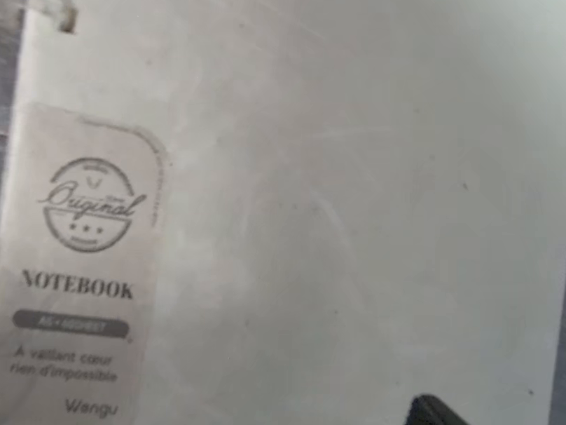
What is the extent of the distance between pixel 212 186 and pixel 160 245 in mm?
18

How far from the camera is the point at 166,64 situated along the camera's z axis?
0.335 ft

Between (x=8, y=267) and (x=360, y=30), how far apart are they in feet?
0.329

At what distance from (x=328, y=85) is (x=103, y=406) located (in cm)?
8.9

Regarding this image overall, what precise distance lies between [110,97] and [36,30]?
0.066 feet

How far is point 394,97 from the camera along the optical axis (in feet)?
0.431

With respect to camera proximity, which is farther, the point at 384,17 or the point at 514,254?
the point at 514,254

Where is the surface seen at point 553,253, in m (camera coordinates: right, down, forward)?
(0.076, 0.010, 0.161)

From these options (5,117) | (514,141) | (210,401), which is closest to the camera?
(5,117)

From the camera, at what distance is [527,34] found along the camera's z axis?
5.93 inches

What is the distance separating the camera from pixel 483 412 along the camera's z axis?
15.3 cm

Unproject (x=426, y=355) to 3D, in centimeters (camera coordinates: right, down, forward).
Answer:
(3.6, 3.5, 14.2)

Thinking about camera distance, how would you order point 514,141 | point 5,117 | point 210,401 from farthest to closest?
1. point 514,141
2. point 210,401
3. point 5,117

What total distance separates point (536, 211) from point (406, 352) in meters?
0.056

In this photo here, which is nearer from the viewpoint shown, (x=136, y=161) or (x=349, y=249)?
(x=136, y=161)

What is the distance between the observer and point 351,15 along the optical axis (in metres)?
0.124

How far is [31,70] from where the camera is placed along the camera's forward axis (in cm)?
8.8

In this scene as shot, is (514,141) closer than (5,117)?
No

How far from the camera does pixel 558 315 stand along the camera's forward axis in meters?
0.164

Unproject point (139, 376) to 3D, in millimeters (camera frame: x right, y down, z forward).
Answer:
(-33, 34, 105)

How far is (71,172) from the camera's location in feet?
0.309

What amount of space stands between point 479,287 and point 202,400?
0.084 metres

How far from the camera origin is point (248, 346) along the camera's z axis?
0.117m
